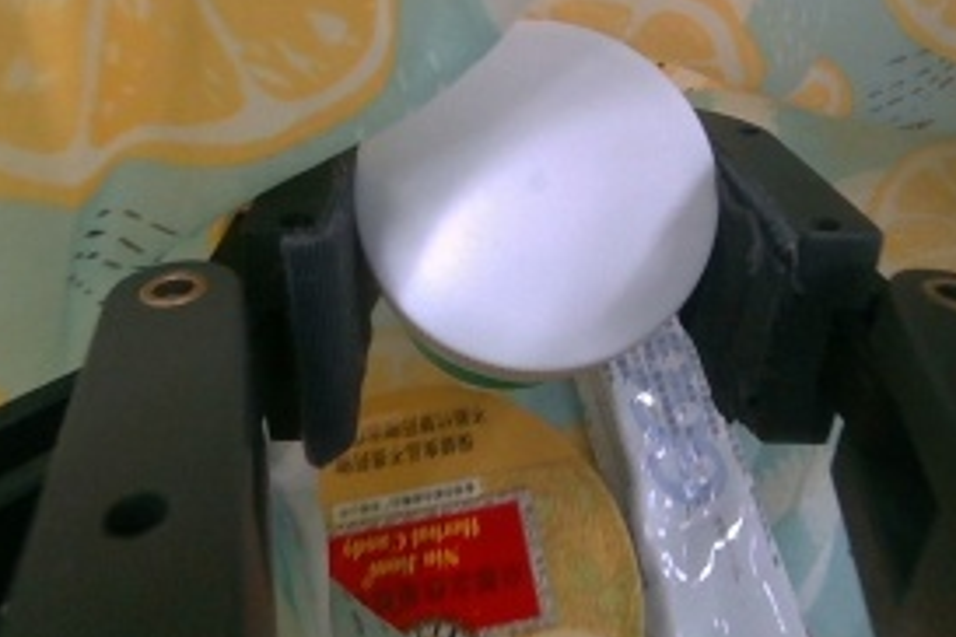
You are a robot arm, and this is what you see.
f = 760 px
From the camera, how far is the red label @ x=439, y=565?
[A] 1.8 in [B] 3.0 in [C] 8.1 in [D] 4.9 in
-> D
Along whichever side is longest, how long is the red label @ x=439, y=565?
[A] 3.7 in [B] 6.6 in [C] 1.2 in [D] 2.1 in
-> C
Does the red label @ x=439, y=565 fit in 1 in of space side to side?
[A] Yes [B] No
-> A
